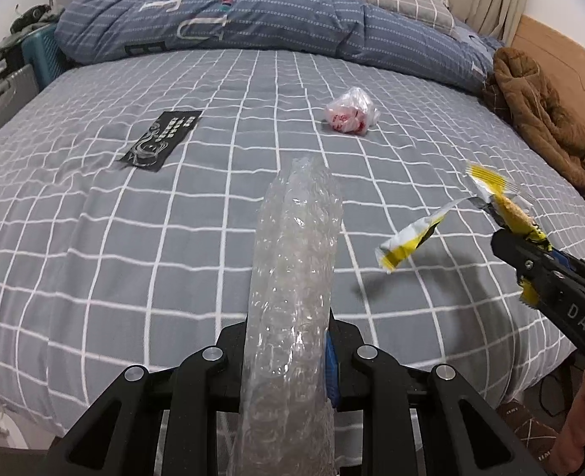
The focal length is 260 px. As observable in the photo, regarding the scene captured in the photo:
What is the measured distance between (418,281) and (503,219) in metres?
0.08

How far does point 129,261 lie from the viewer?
16.2 cm

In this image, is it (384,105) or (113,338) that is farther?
(384,105)

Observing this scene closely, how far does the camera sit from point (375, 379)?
0.06 metres

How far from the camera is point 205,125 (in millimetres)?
284

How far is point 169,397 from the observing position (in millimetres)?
60

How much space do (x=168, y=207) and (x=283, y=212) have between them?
0.482 feet

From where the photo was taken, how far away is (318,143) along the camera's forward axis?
287 millimetres

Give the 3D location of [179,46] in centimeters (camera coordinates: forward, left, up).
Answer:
(57.9, 34.1, 59.1)

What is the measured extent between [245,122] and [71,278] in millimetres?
261

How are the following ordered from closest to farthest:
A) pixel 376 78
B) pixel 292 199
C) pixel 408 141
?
pixel 292 199, pixel 408 141, pixel 376 78

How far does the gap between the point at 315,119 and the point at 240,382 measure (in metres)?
0.33

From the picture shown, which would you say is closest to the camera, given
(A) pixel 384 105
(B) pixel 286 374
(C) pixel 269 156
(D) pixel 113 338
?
(B) pixel 286 374

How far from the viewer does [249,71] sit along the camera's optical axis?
1.530 ft

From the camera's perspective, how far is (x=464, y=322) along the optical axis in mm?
161

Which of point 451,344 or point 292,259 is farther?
point 451,344

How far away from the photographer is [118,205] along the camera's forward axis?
0.618ft

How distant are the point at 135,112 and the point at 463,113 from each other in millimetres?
756

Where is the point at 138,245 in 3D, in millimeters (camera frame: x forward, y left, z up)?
(172, 116, -5)

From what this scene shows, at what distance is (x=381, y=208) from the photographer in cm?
23.4

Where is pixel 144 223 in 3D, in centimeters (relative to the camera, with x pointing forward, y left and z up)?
(18.5, 11.9, 1.2)

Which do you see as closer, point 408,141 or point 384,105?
point 408,141

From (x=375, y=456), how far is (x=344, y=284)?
0.14 m
